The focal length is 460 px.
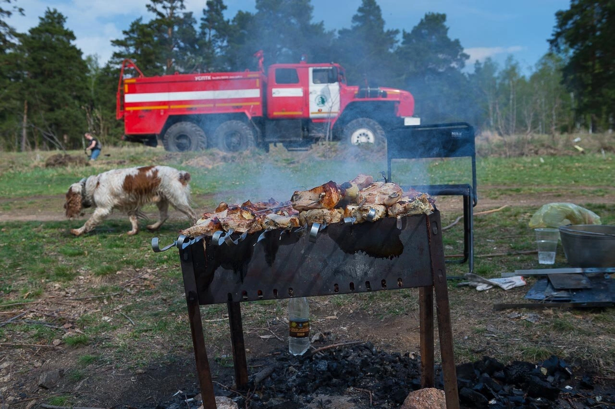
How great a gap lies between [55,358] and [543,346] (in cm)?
321

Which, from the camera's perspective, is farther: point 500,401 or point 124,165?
point 124,165

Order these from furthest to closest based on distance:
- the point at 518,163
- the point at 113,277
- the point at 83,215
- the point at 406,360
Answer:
the point at 518,163, the point at 83,215, the point at 113,277, the point at 406,360

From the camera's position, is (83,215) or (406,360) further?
(83,215)

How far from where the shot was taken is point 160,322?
3623 mm

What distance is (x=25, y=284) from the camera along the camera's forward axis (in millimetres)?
4492

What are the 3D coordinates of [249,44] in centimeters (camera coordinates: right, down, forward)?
(-169, -472, 1340)

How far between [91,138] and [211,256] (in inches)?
660

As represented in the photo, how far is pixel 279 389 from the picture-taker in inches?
96.3

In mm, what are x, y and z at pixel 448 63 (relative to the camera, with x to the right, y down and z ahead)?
(4196, -4204, 13547)

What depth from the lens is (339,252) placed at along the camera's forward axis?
1.83 metres

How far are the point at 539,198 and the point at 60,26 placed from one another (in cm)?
4217

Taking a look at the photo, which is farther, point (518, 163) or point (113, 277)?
point (518, 163)

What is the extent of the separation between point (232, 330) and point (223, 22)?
63.1 feet

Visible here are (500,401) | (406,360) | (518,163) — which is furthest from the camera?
(518,163)

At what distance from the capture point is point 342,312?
12.3 feet

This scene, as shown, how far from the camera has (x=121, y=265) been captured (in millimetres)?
5098

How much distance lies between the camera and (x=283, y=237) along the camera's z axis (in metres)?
1.81

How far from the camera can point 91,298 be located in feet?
13.8

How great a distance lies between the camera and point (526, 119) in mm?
17578

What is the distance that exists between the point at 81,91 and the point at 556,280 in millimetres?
39389

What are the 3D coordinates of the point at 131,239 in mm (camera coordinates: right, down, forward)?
(-2470, 496, 6395)

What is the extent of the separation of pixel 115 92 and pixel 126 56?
9.51 ft
